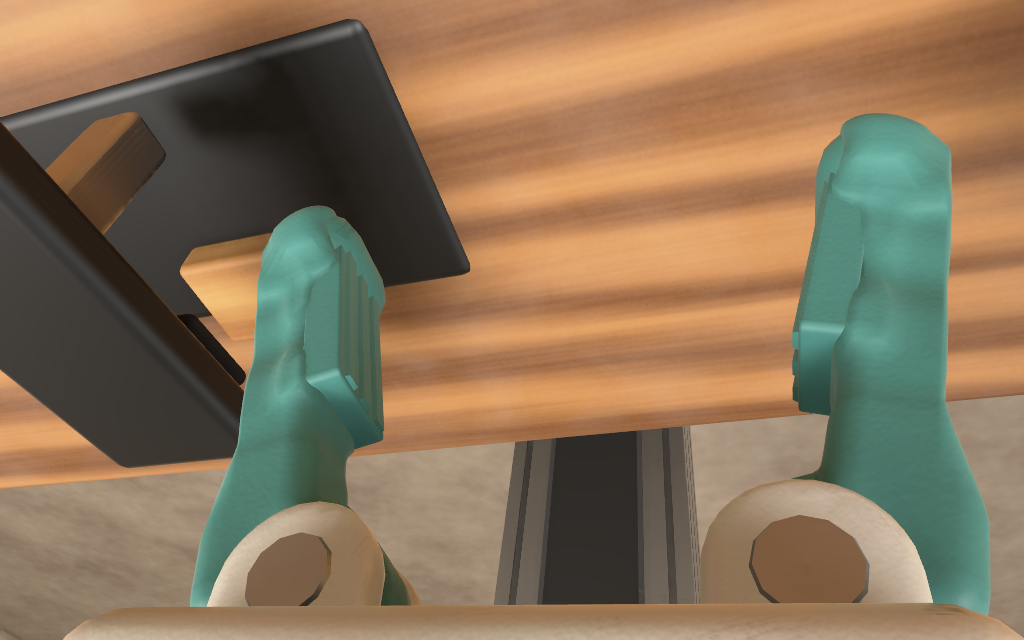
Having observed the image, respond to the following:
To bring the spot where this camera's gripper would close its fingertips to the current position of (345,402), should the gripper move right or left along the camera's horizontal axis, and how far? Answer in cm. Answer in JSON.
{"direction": "left", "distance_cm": 3.4}

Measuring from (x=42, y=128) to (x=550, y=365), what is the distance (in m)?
0.256

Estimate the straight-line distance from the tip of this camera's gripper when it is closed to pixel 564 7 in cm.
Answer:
16.2

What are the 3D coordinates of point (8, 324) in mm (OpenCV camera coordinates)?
(-160, 1, 231)

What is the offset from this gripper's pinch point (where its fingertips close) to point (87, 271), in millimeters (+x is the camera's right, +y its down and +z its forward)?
(-135, 3, 92)

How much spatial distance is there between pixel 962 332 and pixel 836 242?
30.1 cm

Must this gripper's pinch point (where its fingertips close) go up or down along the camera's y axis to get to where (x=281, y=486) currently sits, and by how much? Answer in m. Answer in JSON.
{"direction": "down", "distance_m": 0.037}

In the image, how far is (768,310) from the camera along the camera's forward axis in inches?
13.46

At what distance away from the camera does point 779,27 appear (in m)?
0.251

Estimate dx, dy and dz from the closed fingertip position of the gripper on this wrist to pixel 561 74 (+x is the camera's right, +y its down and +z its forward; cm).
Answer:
(0.8, -7.4, 15.1)

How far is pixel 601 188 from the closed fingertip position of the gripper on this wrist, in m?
0.189

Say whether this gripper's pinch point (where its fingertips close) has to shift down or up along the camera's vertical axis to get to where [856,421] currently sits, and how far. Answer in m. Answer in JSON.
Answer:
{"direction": "down", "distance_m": 0.027}

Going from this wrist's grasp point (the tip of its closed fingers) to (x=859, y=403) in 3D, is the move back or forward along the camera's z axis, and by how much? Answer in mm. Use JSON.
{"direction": "back", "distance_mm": 48}

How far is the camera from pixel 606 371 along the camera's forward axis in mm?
384

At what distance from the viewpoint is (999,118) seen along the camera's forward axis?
0.870 ft

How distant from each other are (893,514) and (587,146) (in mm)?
243

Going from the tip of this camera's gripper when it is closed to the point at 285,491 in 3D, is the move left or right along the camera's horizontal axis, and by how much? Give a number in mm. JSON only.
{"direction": "left", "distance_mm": 38}

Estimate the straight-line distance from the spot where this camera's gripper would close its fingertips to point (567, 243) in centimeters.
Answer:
20.7

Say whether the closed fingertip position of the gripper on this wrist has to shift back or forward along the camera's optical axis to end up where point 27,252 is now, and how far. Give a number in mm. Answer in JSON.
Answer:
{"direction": "forward", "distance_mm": 85}

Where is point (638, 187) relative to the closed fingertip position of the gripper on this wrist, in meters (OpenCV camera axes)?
(0.042, -0.038, 0.181)
